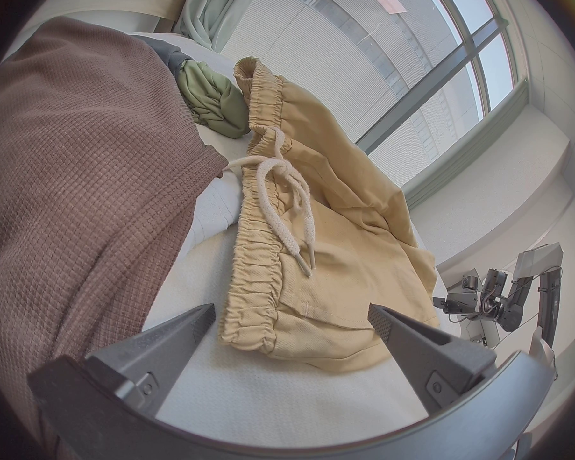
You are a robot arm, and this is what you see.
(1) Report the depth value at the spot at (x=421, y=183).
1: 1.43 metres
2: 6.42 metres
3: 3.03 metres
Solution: 1: 1.43 metres
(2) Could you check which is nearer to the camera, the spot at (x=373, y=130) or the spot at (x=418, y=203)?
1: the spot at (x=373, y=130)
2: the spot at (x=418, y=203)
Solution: 1: the spot at (x=373, y=130)
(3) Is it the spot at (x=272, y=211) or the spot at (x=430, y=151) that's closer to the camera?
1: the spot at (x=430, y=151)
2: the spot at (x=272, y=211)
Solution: 2: the spot at (x=272, y=211)
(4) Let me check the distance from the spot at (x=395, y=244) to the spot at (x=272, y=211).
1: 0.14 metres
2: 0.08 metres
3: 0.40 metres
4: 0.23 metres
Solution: 4: 0.23 metres
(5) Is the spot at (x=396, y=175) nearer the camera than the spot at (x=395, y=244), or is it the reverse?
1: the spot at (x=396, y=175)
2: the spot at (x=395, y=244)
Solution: 2: the spot at (x=395, y=244)
